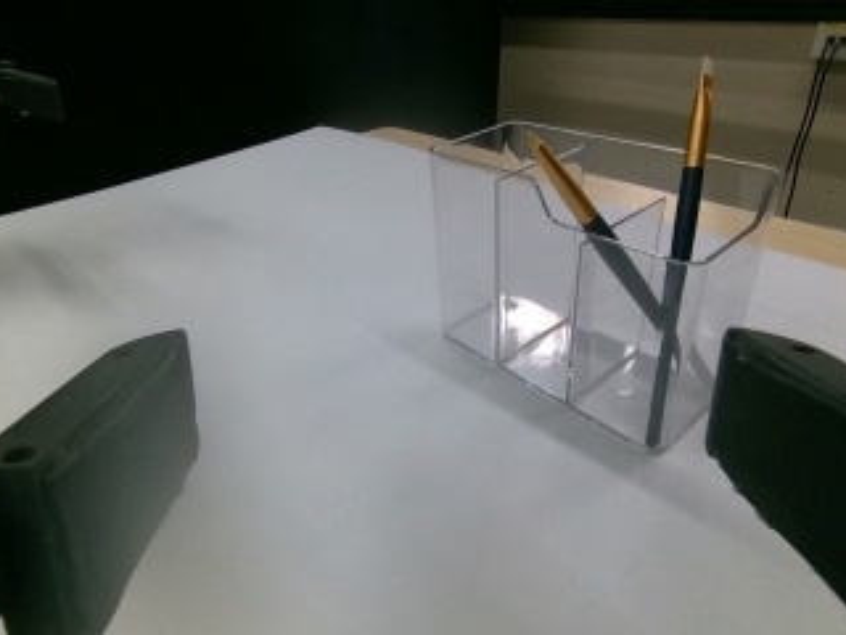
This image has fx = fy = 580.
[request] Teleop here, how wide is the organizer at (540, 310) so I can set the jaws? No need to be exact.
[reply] I'd put it at 13 cm.
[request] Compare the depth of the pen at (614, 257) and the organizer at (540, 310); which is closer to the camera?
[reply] The pen is closest.
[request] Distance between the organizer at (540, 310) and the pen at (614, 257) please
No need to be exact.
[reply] Straight line: 5 cm.
